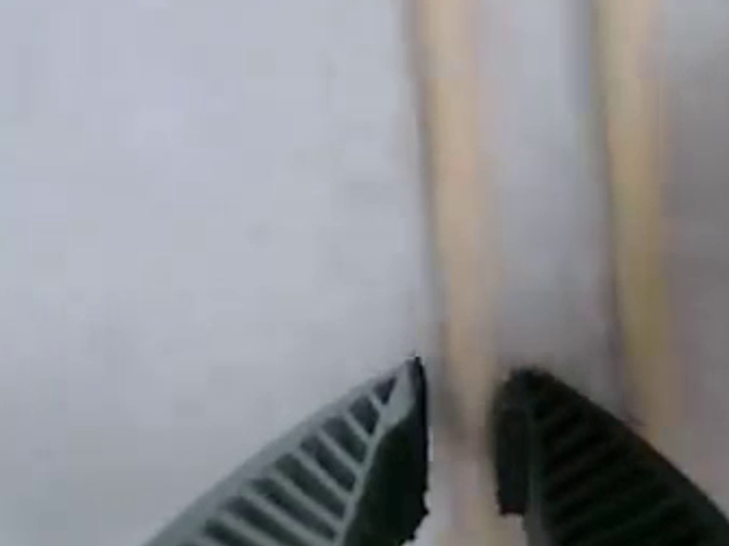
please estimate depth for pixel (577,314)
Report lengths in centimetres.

The camera is 12.6 cm from pixel (577,314).

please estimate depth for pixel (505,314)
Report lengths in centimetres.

The camera is 12.8 cm from pixel (505,314).

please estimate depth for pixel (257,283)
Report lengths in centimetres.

The camera is 13.2 cm from pixel (257,283).

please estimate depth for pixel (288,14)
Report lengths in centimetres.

The camera is 12.2 cm from pixel (288,14).

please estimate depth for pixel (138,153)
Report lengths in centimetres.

The camera is 13.0 cm from pixel (138,153).

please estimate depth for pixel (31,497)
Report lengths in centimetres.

The camera is 14.5 cm from pixel (31,497).

